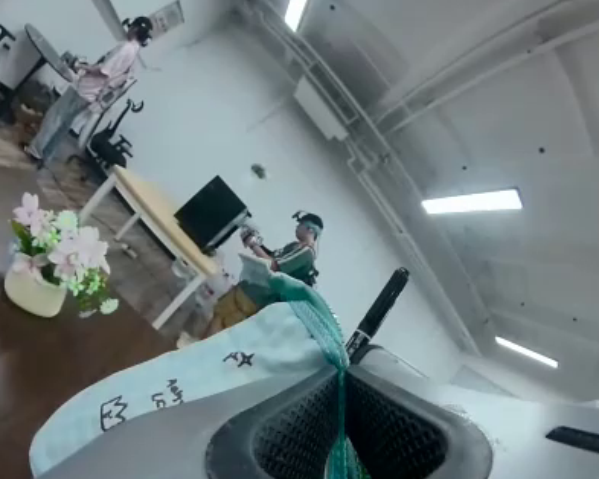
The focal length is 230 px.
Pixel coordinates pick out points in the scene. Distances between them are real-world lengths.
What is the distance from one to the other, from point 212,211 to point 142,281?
1169mm

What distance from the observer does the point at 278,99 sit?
338.5 cm

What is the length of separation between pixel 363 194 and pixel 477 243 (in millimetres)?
2220

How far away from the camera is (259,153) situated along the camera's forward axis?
11.069 feet

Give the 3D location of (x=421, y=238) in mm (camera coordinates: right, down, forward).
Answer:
(2201, -32, 3807)

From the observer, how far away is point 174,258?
3218mm

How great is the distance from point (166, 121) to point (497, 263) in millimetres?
5815

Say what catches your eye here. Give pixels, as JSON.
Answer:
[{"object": "black pen", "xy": [378, 310]}]

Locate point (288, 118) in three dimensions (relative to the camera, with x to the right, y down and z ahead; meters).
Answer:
(-0.205, -1.897, 3.434)

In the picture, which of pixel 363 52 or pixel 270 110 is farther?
pixel 270 110

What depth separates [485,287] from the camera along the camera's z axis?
3.809m

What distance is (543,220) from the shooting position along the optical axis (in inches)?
76.63

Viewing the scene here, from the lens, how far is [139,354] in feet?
1.596

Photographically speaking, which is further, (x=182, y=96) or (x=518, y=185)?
(x=182, y=96)

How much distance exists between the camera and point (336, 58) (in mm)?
2808

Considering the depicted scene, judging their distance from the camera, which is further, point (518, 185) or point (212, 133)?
point (212, 133)

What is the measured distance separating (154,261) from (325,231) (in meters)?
2.425

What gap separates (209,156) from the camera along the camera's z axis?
322.4 centimetres
